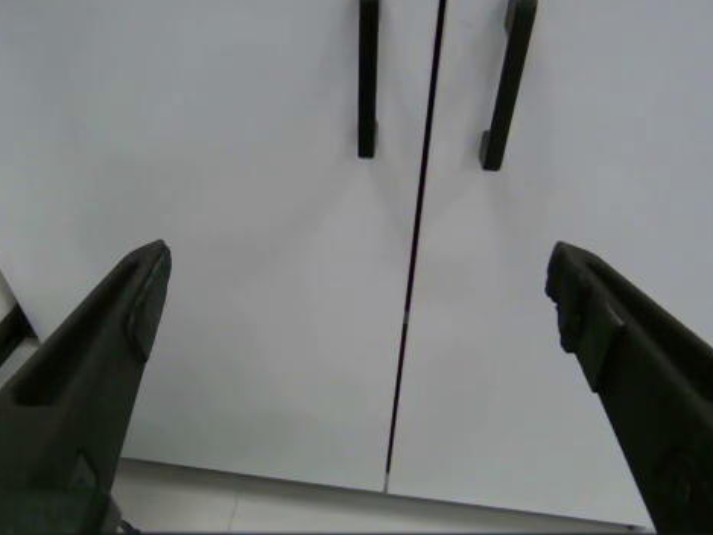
Q1. How much depth separates the spot at pixel <374, 78> from the spot at pixel <277, 370>?
A1. about 20.2 centimetres

Q2. which one is more distant the spot at pixel <417, 98> or the spot at pixel <215, 374>
A2. the spot at pixel <215, 374>

Q3. Estimate the distance between the camera and the spot at pixel <573, 44>.
A3. about 28.8 centimetres

Q4. Please tell me the depth of the spot at pixel <599, 221> as seen from the camera.
A4. about 35.2 centimetres

Q5. How much distance separates the camera from the spot at pixel <464, 280>?
A5. about 39.3 centimetres

Q6. Tell me how far it is between the spot at pixel <374, 78> and the spot at pixel <417, 98>.
A6. about 3.4 centimetres

